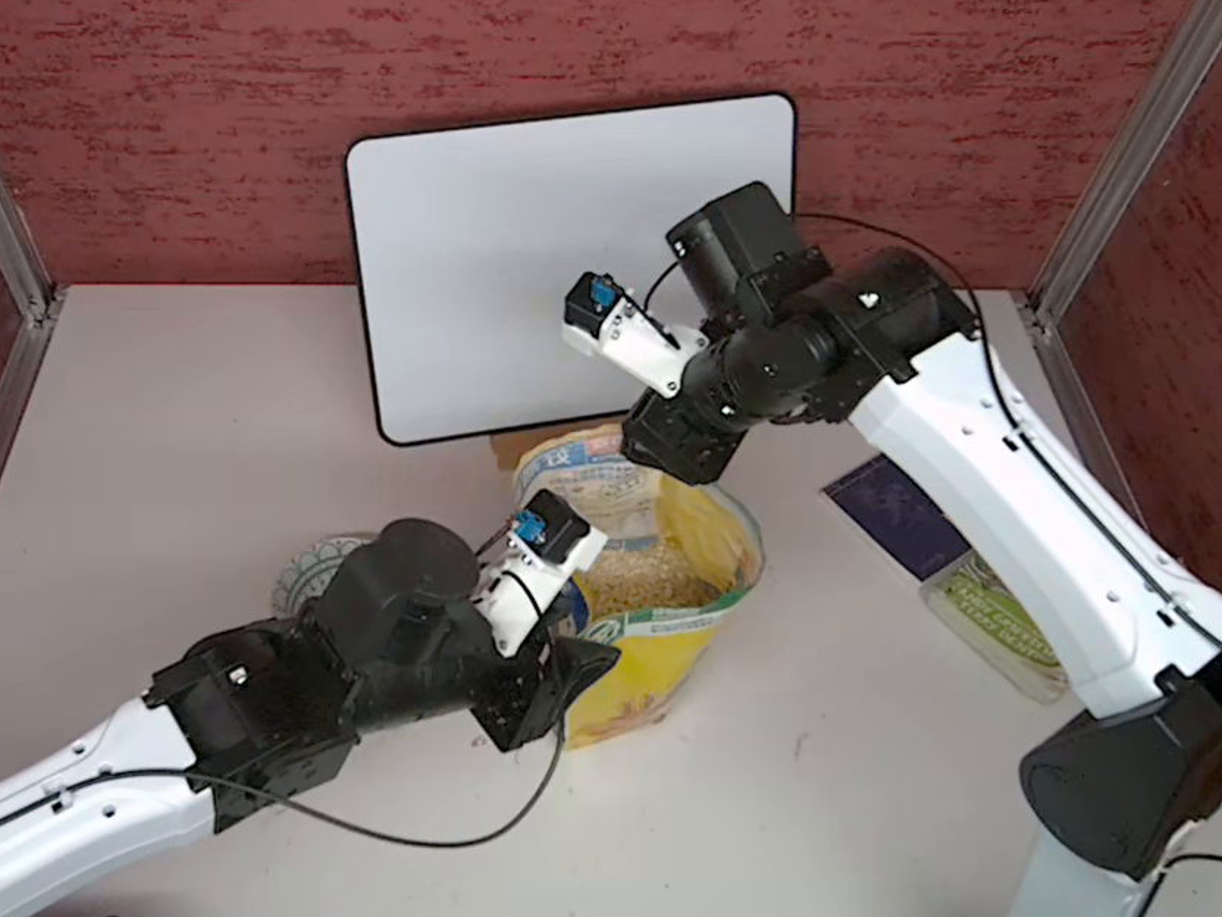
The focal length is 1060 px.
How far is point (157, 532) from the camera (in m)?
1.031
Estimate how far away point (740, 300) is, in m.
0.605
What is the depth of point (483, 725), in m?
0.636
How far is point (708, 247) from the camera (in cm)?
60.9
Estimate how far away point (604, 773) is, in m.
0.886
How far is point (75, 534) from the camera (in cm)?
103.0
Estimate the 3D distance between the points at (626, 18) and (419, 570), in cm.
66.0
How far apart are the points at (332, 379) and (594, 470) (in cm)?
47.3
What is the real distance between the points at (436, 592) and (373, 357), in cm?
49.3
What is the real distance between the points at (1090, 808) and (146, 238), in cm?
105.8
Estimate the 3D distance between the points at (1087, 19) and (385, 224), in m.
0.690
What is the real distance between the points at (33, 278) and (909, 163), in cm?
98.8
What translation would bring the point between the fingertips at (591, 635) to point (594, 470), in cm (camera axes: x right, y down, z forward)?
1.0, -10.3, 8.5
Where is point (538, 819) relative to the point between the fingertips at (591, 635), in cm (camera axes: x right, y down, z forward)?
-4.2, 4.8, -18.3
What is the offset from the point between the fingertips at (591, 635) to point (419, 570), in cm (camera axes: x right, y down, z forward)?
-10.2, -7.3, -17.6
